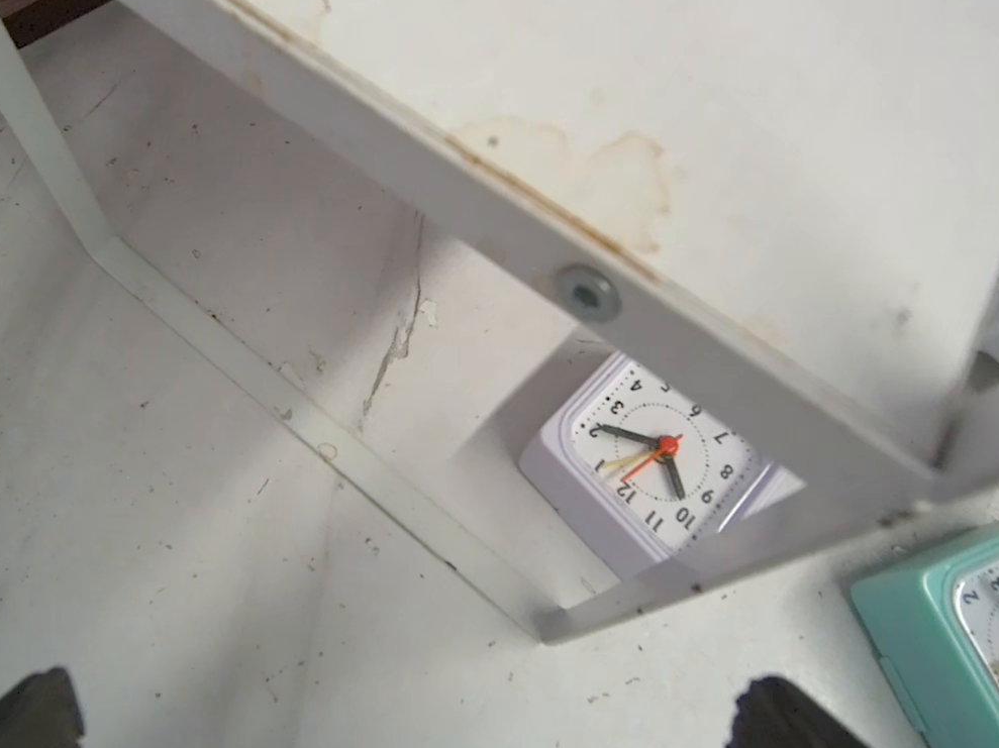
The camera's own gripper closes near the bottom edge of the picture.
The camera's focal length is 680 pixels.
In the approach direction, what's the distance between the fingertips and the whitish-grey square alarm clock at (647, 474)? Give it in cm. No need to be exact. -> 12 cm.
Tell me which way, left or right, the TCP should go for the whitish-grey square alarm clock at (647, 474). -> Right.
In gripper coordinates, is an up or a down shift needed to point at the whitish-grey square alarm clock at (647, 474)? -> Down.
